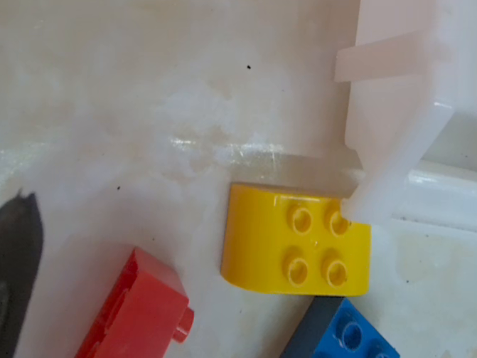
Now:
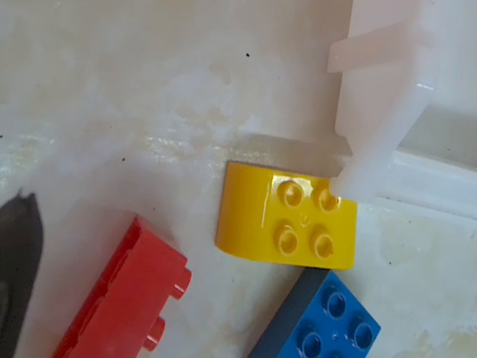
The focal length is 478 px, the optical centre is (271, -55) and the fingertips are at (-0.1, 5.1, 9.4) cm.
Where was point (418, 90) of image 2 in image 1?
[436, 108]
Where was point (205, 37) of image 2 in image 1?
[201, 50]
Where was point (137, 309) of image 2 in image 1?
[137, 354]
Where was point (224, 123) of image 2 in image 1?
[226, 142]
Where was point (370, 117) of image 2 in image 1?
[383, 133]
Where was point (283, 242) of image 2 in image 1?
[293, 271]
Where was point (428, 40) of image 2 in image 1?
[445, 53]
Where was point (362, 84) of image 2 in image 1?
[374, 96]
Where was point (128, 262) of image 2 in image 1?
[126, 301]
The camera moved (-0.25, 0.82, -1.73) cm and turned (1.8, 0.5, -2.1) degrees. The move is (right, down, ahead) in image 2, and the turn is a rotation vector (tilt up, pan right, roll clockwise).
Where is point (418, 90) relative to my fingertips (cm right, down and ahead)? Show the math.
Same point in image 1: (436, 108)
Lens distortion: small
With the camera's turn undone = (436, 108) rotated by (-1.8, -0.5, 2.1) degrees = (427, 130)
Parallax in y = 130 - 90 = 40 px
Pixels from centre = 130 - (-55) = 185 px
Depth = (focal length * move down - pixels from centre * move ahead) / parallax = (478 * 0.82 - 185 * (-1.73)) / 40 = (391.96 - (-320.05)) / 40 = 712.01 / 40 = 17.8 cm
Right of the camera: about 5.5 cm
Down from the camera: about 5.0 cm
From the fingertips = (right, down, depth) - fingertips = (5.5, 5.0, 17.8) - (-0.1, 5.1, 9.4) = (5.6, -0.1, 8.4) cm
Between the fingers? no
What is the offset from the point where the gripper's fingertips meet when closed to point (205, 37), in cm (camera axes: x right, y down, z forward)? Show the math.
Same point in image 1: (201, 50)
Lens distortion: small
With the camera's turn undone = (201, 50) rotated by (-1.8, -0.5, 2.1) degrees = (192, 63)
Parallax in y = 63 - 37 = 26 px
Pixels from centre = 63 - (-55) = 118 px
Depth = (focal length * move down - pixels from centre * move ahead) / parallax = (478 * 0.82 - 118 * (-1.73)) / 26 = (391.96 - (-204.14)) / 26 = 596.1 / 26 = 22.9 cm
Right of the camera: about -3.2 cm
Down from the camera: about 4.1 cm
From the fingertips = (right, down, depth) - fingertips = (-3.2, 4.1, 22.9) - (-0.1, 5.1, 9.4) = (-3.1, -1.0, 13.5) cm
Between the fingers? no
